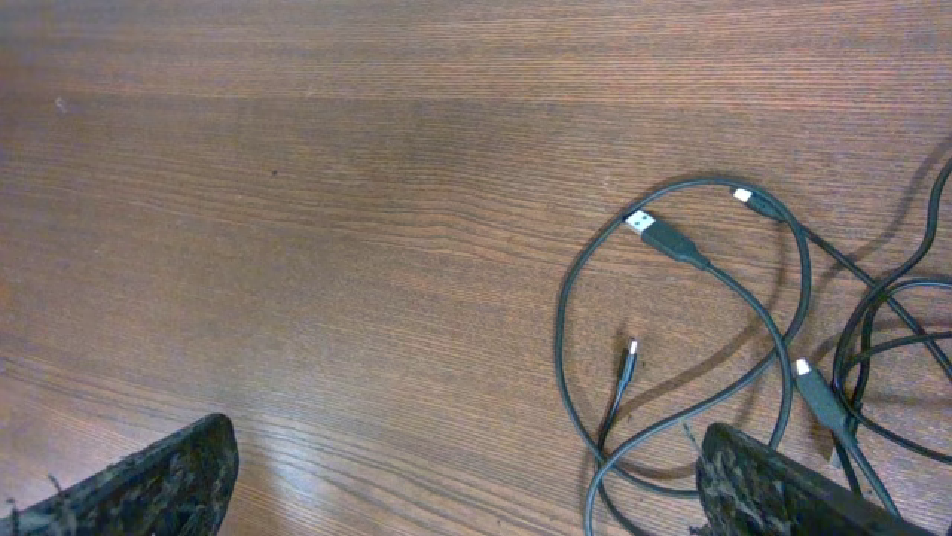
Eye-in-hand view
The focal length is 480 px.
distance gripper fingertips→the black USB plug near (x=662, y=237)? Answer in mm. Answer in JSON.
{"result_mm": 210}
